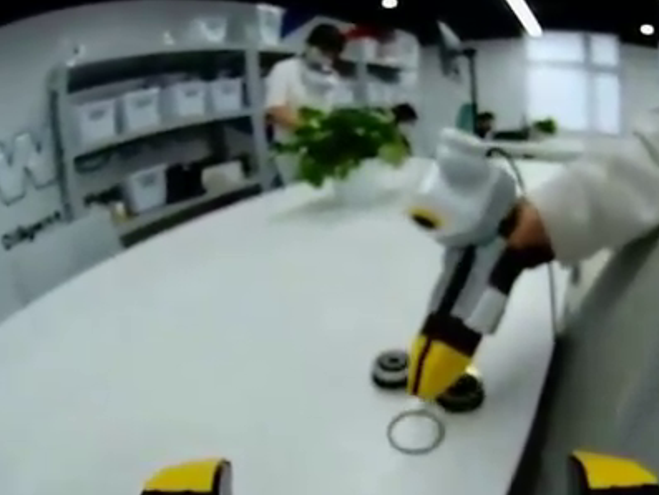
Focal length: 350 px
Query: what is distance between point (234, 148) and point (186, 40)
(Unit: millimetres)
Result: ~1191 mm
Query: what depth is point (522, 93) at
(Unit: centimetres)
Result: ~419.4 cm
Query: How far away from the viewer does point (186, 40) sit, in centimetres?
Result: ~210.9 cm
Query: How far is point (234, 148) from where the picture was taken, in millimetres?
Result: ~3123 mm
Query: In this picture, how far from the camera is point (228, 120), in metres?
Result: ~2.850 m
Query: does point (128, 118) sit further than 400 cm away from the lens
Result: no
